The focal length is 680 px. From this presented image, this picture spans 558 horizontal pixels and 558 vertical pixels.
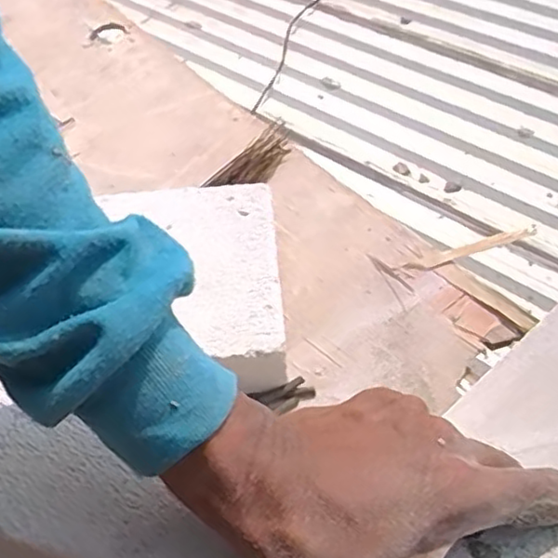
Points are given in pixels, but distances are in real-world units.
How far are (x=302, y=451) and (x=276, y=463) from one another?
1.2 centimetres

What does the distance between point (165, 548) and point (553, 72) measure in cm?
276.3

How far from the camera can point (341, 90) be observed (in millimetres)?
2743

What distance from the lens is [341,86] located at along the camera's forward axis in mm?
2807

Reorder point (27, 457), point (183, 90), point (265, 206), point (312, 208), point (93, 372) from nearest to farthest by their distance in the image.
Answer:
1. point (93, 372)
2. point (27, 457)
3. point (265, 206)
4. point (312, 208)
5. point (183, 90)

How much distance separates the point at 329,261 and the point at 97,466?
43.4 centimetres

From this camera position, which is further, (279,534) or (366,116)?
(366,116)

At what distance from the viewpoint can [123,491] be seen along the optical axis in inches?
11.41

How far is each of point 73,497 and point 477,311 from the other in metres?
0.45

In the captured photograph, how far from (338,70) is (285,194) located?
7.285 ft

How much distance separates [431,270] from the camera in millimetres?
674

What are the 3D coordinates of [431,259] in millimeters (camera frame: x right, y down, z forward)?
(155, -19, 681)

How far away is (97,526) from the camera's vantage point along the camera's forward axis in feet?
0.92

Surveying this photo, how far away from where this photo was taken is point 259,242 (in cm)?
62.6

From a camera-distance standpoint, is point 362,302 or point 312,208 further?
point 312,208

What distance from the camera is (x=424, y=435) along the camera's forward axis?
0.25 meters

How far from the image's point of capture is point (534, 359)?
528 mm

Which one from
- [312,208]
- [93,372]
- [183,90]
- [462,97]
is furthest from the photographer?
[462,97]

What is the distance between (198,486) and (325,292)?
0.45 meters

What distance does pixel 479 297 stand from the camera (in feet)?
2.12

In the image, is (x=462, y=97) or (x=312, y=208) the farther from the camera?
(x=462, y=97)

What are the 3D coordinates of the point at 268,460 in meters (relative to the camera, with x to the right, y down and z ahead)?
(-0.004, 0.065, 0.239)

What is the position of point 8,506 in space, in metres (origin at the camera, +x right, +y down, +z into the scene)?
(-0.117, 0.099, 0.293)
